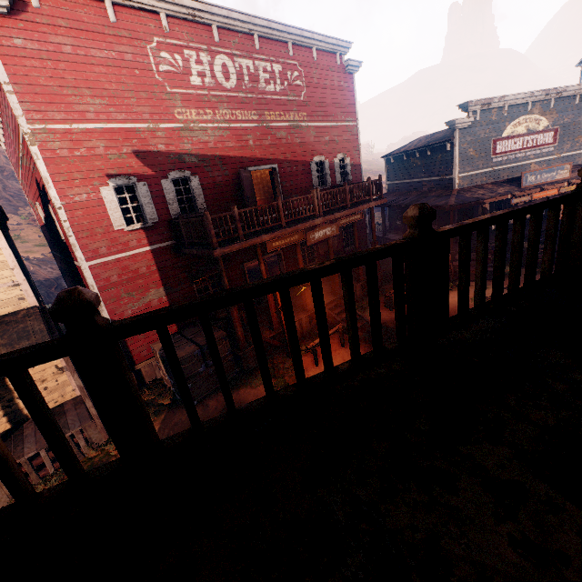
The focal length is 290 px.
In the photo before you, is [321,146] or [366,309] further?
[321,146]

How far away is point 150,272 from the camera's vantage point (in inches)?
426

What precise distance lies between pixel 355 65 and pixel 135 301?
17.0 meters

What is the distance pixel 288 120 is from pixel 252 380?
12.1 m

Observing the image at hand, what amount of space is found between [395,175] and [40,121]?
22508 mm

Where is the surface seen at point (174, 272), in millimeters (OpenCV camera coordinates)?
(-4571, -729, 11383)

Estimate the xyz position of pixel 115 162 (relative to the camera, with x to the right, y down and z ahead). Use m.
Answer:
(-5.79, -4.24, 9.58)

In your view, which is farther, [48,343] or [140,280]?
[140,280]

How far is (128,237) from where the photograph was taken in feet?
33.3

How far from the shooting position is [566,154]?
1919cm

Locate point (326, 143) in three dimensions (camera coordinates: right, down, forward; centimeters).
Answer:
(199, -818, 1611)

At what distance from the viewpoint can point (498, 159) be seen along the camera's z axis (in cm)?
1819

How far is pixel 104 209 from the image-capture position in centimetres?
956

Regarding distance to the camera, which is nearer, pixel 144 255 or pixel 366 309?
pixel 144 255

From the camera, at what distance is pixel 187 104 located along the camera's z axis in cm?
1088

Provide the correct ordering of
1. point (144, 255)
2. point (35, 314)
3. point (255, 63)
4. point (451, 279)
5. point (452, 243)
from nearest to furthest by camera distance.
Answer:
point (35, 314), point (144, 255), point (255, 63), point (451, 279), point (452, 243)

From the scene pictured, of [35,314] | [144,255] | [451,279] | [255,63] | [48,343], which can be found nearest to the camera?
[48,343]

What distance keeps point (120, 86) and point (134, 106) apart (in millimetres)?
608

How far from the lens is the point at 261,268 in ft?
35.7

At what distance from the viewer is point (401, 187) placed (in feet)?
76.6

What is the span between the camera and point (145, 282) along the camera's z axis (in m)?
10.7

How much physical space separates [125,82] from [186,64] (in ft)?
8.21

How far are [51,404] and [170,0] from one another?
13.8 m
